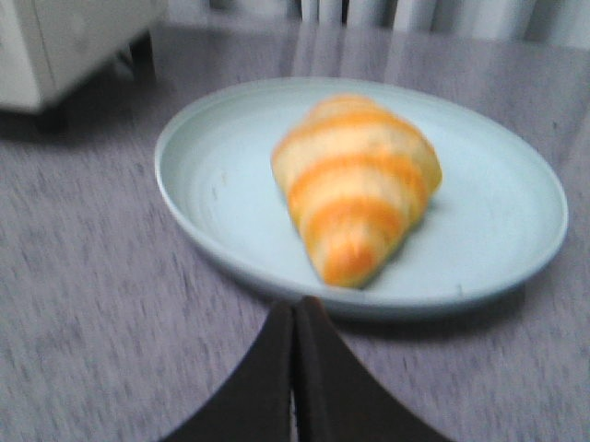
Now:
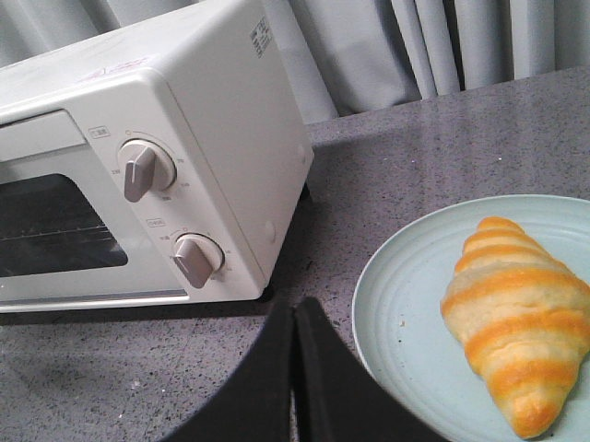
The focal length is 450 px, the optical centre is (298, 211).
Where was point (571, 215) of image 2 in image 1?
[423, 116]
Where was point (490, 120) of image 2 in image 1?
[364, 50]
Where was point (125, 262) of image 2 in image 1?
out of view
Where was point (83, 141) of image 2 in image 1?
out of view
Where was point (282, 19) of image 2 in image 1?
out of view
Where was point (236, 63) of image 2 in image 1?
out of view
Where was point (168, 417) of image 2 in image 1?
out of view
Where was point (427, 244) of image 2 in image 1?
[273, 115]
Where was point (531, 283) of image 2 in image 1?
[379, 124]
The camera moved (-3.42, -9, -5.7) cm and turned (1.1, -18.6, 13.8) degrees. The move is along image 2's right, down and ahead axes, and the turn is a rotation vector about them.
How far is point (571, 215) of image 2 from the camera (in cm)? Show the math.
Match in image 1: (423, 116)
Lens distortion: small
Without the rotation = (423, 116) rotated by (-1.1, 18.6, -13.8) degrees = (569, 61)
Shift in y = 61 - 215 = -154 px
Pixels from centre = 61 - 211 = -150 px
Depth = (focal length * move down - pixels from centre * move ahead) / shift = (450 * (-9) - (-150) * (-5.7)) / (-154) = (-4050 - 855) / (-154) = -4905 / (-154) = 31.9 cm
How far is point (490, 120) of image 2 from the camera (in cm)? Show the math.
Match in image 1: (364, 50)
Lens distortion: small
Without the rotation = (364, 50) rotated by (-1.1, 18.6, -13.8) degrees = (479, 15)
Shift in y = 15 - 120 = -105 px
Pixels from centre = 15 - 211 = -196 px
Depth = (focal length * move down - pixels from centre * move ahead) / shift = (450 * (-9) - (-196) * (-5.7)) / (-105) = (-4050 - 1117.2) / (-105) = -5167.2 / (-105) = 49.2 cm
